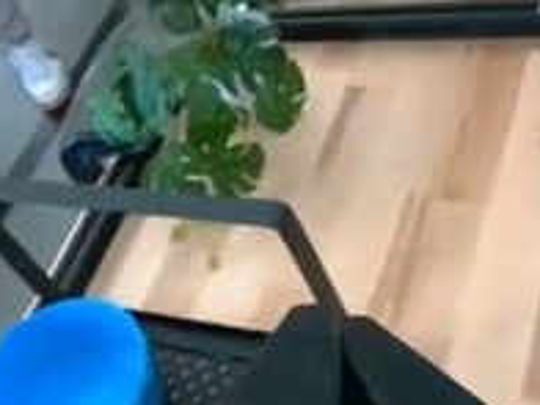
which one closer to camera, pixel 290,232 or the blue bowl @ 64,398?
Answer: pixel 290,232
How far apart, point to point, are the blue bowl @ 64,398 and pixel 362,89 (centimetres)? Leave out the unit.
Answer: 30.9
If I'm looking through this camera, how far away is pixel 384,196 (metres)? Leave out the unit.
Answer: 0.602
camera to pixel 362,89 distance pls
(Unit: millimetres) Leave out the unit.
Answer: 675
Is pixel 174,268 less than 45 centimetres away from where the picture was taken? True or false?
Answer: false
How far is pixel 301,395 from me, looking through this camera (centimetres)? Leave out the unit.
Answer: 8.1
